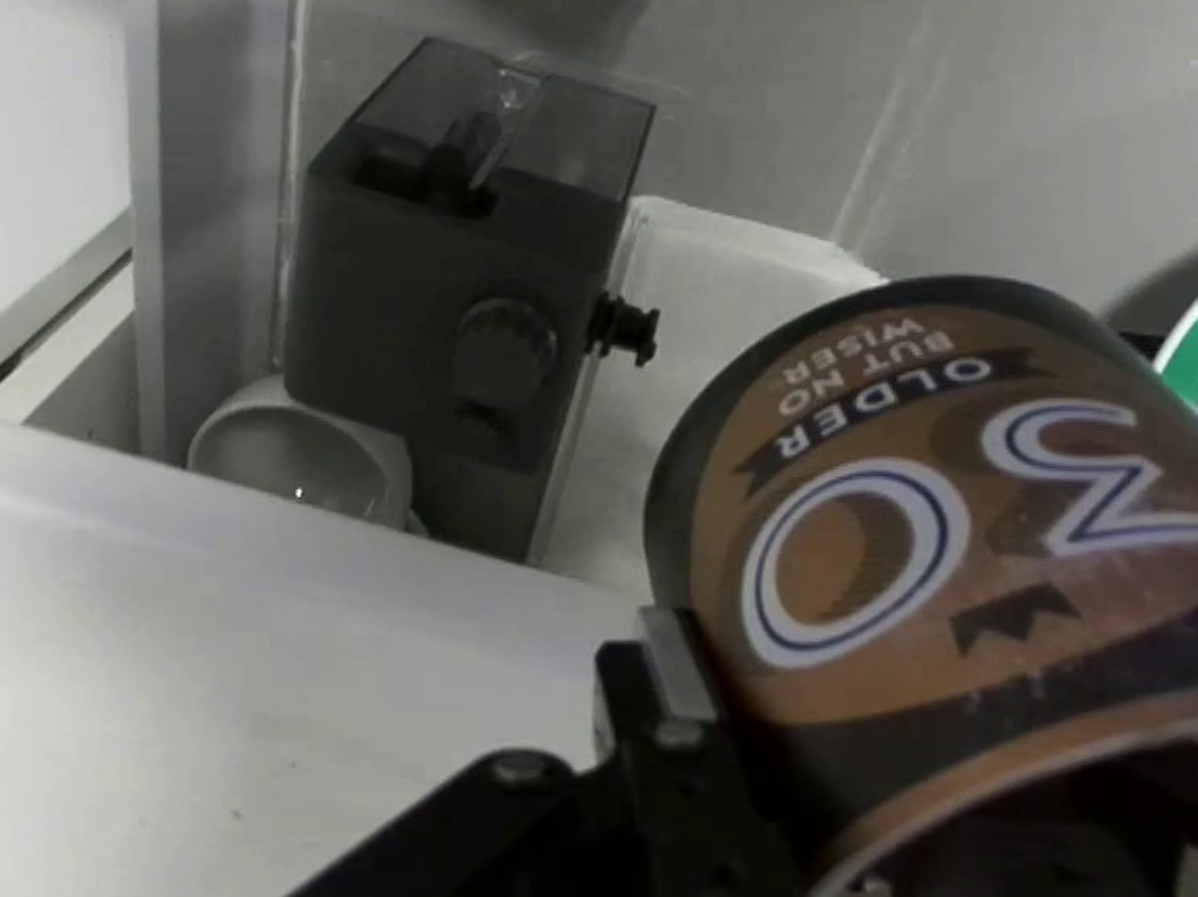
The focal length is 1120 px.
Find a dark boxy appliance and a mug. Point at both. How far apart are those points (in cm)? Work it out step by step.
Dark boxy appliance: at (456, 315), depth ≈ 30.6 cm
Mug: at (978, 512), depth ≈ 12.5 cm
Difference across the image ≈ 8.7 cm
Depth difference = 30.6 - 12.5 = 18.1 cm
Distance = √(difference across the image² + depth difference²) = √(8.7² + 18.1²) = 20.1 cm
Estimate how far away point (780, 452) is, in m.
0.151
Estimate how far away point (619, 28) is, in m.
0.391
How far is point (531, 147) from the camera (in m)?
0.348
